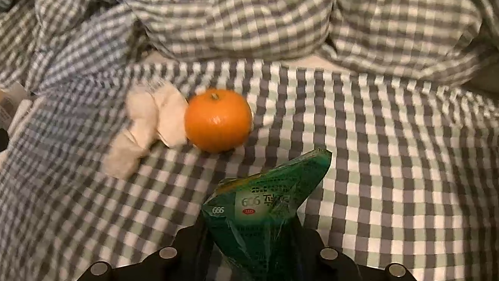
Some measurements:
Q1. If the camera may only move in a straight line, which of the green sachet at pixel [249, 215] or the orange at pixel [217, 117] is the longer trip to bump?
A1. The orange.

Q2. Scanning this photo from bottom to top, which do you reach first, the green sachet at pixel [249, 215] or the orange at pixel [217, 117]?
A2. The green sachet.

